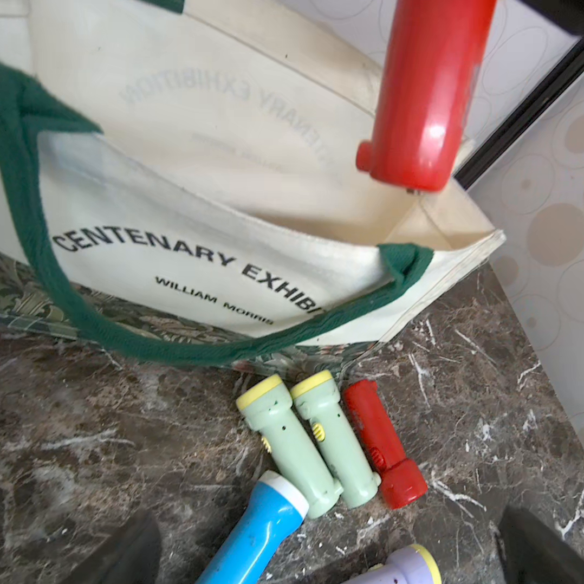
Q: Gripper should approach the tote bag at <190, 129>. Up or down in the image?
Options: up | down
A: up
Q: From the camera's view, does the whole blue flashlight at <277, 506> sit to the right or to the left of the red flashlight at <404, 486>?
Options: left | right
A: left
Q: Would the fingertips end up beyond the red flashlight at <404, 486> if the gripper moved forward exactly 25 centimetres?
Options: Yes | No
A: Yes
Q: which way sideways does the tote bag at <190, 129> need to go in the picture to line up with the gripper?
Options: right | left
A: right
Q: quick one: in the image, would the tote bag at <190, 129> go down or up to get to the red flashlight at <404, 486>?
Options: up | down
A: down
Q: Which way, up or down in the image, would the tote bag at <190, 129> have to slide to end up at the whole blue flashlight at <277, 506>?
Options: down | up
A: down
